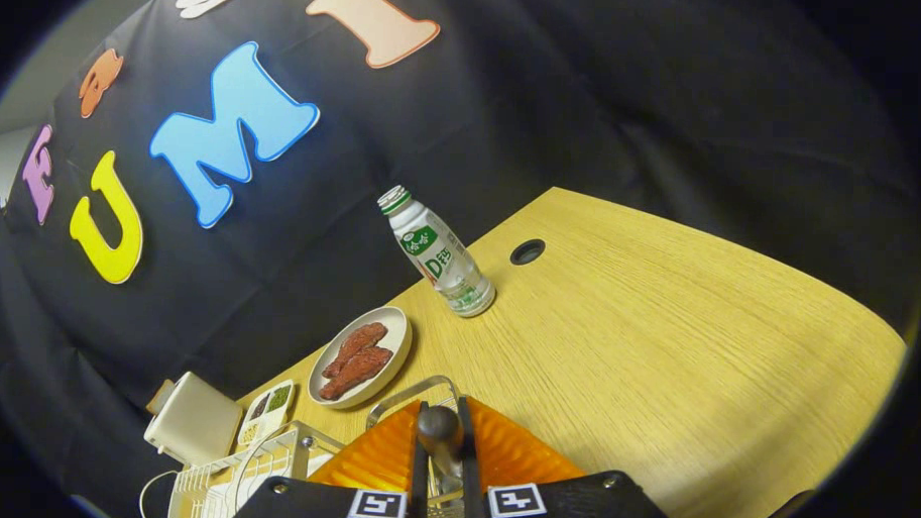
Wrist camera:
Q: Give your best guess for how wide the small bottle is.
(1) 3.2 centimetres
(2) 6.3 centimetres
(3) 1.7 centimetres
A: (2)
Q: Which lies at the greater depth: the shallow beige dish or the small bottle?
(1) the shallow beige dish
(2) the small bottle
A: (1)
